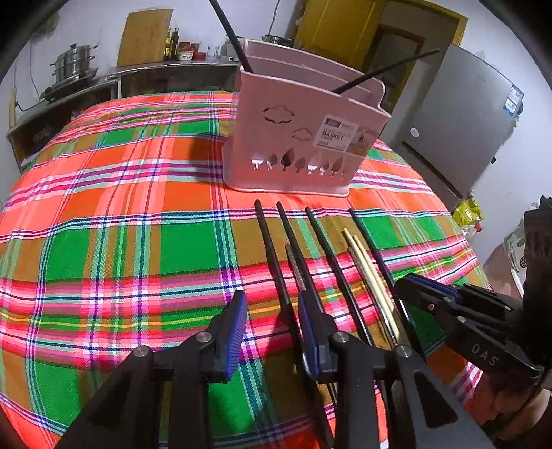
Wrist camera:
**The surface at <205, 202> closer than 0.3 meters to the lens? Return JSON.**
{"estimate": true}

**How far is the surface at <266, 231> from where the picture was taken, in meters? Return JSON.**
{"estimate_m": 0.169}

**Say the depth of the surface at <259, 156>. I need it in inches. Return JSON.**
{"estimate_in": 7.0}

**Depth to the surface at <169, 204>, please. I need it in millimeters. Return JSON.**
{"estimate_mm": 162}

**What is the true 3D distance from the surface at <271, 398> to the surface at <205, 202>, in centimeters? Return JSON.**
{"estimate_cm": 15.6}

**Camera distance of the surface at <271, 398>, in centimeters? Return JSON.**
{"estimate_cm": 9.7}

